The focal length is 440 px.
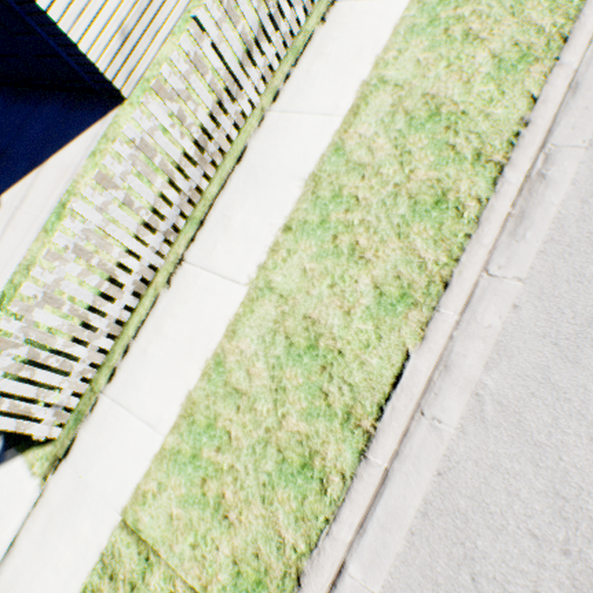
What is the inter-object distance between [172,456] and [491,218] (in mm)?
3691

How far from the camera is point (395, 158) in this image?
15.1 feet

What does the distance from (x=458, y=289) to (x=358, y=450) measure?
5.19ft

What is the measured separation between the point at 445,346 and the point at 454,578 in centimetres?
173

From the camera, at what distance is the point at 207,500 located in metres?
3.86

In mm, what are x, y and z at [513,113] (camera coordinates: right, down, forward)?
(2021, -1672, 4214)

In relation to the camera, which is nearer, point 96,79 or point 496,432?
point 496,432

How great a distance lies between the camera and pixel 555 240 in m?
3.65

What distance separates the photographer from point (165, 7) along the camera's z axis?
790cm

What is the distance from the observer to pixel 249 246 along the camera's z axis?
498 centimetres

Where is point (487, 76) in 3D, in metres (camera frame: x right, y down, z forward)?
(1.90, -2.15, 4.54)

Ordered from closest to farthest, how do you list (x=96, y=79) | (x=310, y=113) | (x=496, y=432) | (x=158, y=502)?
1. (x=496, y=432)
2. (x=158, y=502)
3. (x=310, y=113)
4. (x=96, y=79)

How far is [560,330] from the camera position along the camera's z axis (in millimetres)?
3315

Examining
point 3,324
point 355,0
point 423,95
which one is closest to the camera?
point 3,324

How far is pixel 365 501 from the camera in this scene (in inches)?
130

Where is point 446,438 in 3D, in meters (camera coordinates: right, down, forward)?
(1.18, 1.12, 3.33)

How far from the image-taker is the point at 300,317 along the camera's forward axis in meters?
4.27

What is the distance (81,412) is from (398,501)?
371 centimetres

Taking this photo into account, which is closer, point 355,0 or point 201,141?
point 201,141

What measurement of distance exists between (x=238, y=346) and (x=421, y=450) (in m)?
2.04

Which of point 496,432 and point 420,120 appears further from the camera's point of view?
point 420,120

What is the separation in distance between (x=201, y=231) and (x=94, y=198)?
47.9 inches

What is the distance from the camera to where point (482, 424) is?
326 centimetres
